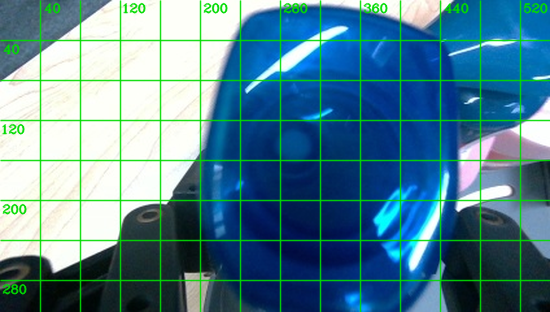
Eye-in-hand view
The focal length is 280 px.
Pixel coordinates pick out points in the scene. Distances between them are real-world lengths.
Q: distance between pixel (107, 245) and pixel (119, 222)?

17 mm

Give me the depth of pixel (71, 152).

211 mm

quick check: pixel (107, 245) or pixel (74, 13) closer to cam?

Pixel (107, 245)

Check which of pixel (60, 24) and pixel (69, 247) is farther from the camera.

Pixel (60, 24)

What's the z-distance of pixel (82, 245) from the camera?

196 mm

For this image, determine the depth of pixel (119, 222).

199 mm

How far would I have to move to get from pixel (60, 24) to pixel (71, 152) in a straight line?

1066 mm

